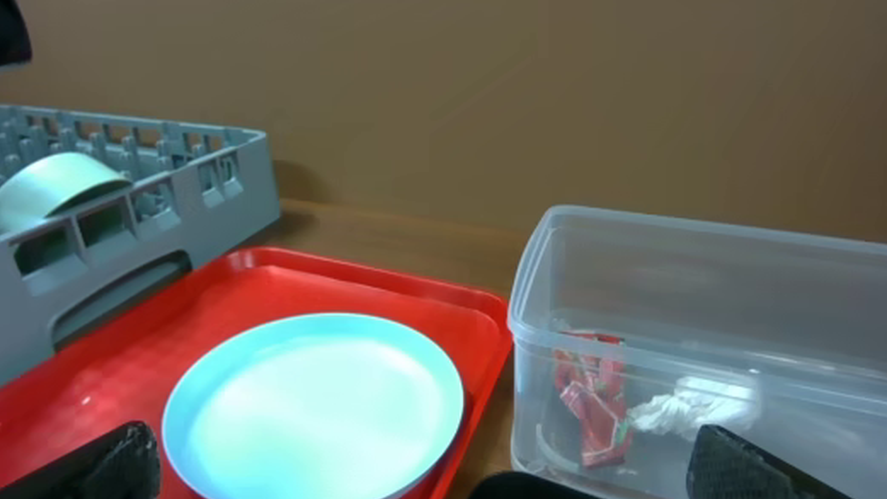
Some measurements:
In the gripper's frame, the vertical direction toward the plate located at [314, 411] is down.
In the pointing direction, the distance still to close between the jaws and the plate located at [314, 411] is 21 centimetres.
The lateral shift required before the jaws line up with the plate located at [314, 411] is 7 centimetres to the left.
